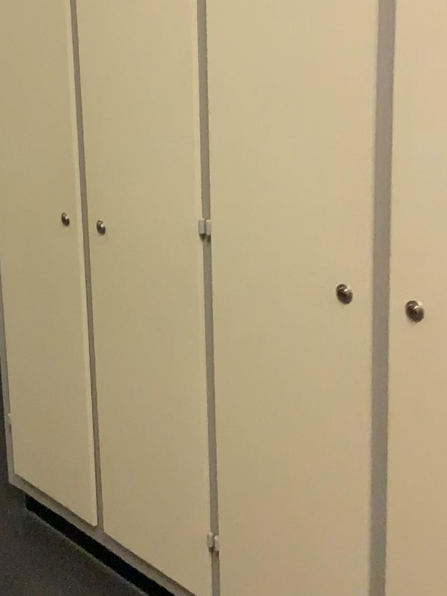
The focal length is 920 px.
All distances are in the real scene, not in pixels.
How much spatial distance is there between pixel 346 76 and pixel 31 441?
145 centimetres

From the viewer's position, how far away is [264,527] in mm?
1878

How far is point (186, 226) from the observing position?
182cm

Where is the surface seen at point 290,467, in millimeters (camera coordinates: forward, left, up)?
(1784, -123, -315)

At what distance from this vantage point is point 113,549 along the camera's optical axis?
2.33 metres

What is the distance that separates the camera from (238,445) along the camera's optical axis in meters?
1.87

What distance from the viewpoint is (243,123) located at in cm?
165

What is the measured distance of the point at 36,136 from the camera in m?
2.11

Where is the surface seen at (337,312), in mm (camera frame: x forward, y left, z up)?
(1609, -195, -24)

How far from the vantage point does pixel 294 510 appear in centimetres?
180

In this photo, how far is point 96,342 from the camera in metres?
2.17

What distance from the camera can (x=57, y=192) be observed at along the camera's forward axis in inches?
84.3

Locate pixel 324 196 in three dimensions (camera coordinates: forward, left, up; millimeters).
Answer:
(1564, -171, 173)
